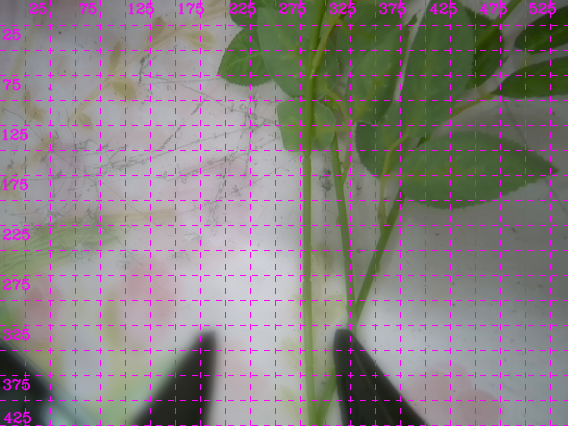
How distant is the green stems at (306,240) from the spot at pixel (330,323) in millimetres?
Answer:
55 millimeters
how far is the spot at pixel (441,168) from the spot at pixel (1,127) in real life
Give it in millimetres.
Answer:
392 millimeters
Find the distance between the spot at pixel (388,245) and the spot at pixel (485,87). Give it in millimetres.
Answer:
99 millimeters
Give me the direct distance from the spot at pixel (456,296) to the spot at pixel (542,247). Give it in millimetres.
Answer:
50 millimeters
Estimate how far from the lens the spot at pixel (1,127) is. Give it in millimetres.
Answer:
231 millimeters
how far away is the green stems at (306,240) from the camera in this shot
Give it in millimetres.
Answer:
165 millimeters
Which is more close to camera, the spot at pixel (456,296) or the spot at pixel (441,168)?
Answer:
the spot at pixel (441,168)
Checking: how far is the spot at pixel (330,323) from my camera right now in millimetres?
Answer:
166 millimeters
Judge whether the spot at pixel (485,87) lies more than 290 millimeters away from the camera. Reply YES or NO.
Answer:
NO
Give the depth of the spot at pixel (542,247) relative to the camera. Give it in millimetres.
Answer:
139 millimeters
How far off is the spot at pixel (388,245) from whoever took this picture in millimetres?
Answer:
155 millimeters
